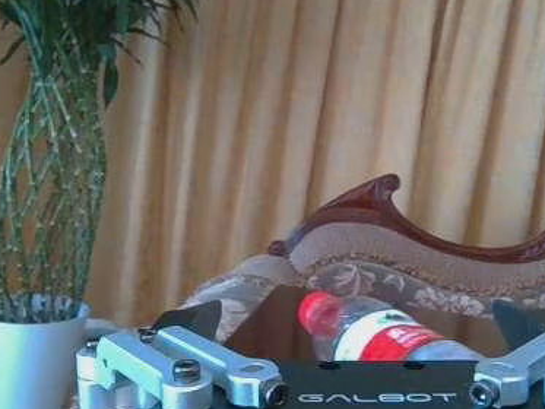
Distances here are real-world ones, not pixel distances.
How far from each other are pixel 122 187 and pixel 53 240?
0.54 m

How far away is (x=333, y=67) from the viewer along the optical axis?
2.28 m

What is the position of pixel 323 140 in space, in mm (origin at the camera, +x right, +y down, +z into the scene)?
(209, -258, 2316)

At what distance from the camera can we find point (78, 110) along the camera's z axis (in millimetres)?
1790

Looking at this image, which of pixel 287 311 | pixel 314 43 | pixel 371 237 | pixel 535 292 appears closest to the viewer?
pixel 287 311

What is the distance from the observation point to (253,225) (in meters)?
2.41

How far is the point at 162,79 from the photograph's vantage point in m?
2.40

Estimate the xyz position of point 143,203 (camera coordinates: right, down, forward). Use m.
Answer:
(-0.524, -0.005, 2.440)

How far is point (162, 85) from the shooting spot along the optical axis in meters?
2.41

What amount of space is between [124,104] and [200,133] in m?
0.34

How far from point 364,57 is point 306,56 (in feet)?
0.77

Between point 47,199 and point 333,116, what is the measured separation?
109.1cm

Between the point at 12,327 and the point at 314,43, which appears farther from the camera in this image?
the point at 314,43

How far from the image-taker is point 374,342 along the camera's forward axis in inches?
13.38

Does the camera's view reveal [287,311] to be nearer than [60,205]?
Yes

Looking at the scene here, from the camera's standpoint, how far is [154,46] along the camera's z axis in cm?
237.4

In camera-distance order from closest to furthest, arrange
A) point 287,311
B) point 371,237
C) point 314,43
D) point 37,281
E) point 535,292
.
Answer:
point 287,311 → point 535,292 → point 371,237 → point 37,281 → point 314,43

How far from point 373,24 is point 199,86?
74.8cm

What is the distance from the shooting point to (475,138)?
7.141 ft

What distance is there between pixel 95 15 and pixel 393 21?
1126mm

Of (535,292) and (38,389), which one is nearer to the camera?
(535,292)

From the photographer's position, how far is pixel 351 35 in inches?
88.72

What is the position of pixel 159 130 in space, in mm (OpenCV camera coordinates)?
(-460, -307, 2425)
